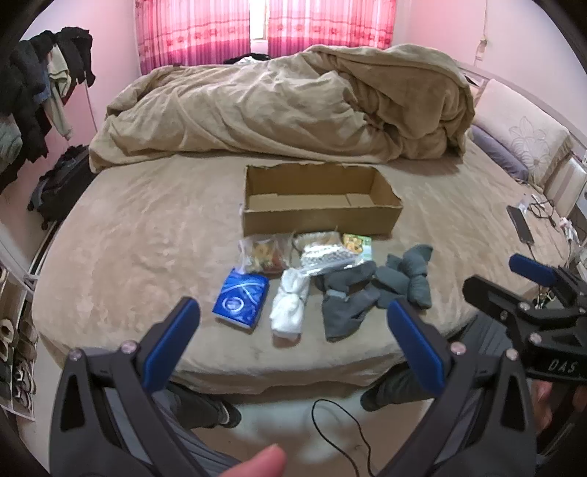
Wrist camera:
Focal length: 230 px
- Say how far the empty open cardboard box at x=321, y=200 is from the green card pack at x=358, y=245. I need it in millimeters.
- ~135 mm
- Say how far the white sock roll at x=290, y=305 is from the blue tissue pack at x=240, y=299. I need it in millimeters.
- ~65 mm
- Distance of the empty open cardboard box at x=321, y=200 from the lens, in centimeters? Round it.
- Depth: 43 cm.
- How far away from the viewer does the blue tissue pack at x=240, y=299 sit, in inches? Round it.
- It's 11 in away.
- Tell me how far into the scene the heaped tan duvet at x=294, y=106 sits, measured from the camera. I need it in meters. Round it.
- Its depth is about 0.48 m.
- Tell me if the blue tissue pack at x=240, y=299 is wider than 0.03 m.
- yes
